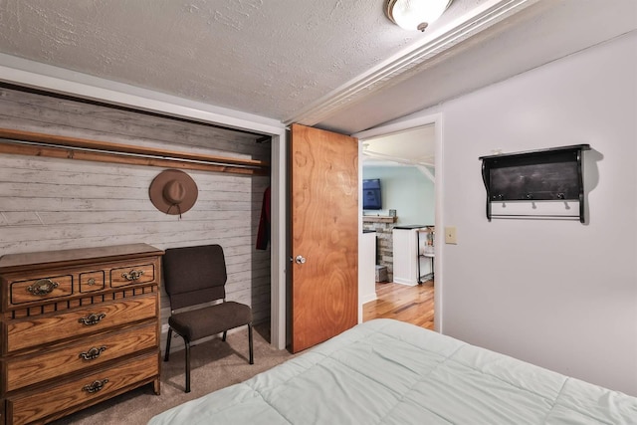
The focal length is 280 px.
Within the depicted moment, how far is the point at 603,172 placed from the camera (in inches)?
60.1

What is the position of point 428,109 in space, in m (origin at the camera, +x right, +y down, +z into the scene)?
(0.91, -0.84, 2.30)

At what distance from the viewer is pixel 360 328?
1.55 metres

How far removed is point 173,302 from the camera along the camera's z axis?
2.38 meters

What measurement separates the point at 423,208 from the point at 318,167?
404cm

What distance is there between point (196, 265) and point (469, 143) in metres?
2.46

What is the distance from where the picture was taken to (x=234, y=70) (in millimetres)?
1699

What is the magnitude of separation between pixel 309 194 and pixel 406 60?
1341 millimetres

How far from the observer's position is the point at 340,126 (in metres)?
2.76

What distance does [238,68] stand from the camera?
1.68m

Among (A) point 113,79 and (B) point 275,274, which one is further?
(B) point 275,274

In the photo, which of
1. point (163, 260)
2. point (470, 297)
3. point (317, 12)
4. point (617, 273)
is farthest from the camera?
point (163, 260)

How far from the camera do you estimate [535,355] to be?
5.79ft

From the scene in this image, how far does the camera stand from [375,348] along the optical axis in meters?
1.32

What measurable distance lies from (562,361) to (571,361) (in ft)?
0.14

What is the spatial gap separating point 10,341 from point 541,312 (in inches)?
120

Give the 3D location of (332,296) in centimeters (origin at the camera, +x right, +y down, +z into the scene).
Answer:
(14, 82, 276)

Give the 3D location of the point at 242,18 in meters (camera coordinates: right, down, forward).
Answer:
(-0.34, -0.87, 1.25)

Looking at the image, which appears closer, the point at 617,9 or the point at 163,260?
the point at 617,9

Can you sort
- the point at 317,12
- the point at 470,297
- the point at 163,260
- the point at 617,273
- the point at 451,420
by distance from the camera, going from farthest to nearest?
the point at 163,260 > the point at 470,297 > the point at 617,273 > the point at 317,12 > the point at 451,420

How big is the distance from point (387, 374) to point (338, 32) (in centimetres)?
156

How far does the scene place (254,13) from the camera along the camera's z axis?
48.2 inches

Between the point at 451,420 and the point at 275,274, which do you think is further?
the point at 275,274
